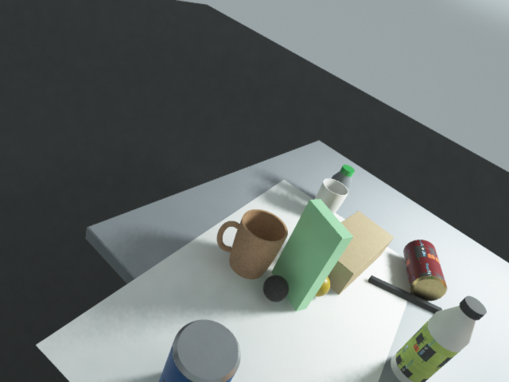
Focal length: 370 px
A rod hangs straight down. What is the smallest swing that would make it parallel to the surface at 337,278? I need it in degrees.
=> 0°
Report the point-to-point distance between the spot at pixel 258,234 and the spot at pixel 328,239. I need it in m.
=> 0.159 meters
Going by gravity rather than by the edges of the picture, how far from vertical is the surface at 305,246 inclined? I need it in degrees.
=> 0°
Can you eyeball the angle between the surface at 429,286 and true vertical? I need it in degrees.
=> 0°
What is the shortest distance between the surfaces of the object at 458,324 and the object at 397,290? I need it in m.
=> 0.134 meters
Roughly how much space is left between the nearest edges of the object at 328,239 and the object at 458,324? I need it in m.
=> 0.154 meters
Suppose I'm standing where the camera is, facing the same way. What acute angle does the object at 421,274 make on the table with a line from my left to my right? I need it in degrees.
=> 77°
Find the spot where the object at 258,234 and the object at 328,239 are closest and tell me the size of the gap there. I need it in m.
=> 0.006 meters
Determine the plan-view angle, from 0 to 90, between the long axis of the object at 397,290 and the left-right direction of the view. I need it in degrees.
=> 17°
